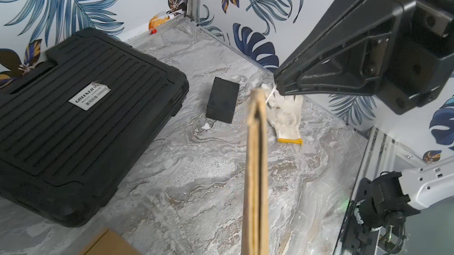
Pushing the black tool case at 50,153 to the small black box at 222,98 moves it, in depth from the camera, farther
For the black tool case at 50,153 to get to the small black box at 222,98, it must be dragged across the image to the right.
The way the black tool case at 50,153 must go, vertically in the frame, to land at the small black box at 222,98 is up.
